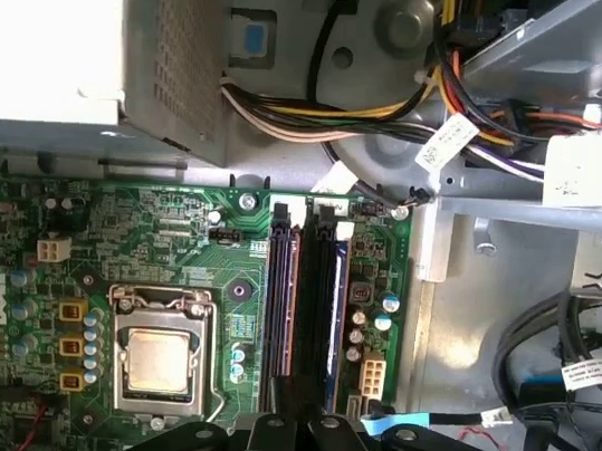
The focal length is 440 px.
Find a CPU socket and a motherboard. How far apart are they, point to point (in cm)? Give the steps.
CPU socket: at (164, 325), depth ≈ 21.5 cm
Motherboard: at (85, 316), depth ≈ 21.3 cm
Offset across the image ≈ 3.9 cm
Depth offset = 21.5 - 21.3 = 0.2 cm
Distance = √(offset across the image² + depth offset²) = √(3.9² + 0.2²) = 3.9 cm
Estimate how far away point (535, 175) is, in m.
0.19
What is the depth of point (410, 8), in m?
0.20
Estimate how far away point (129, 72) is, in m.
0.07
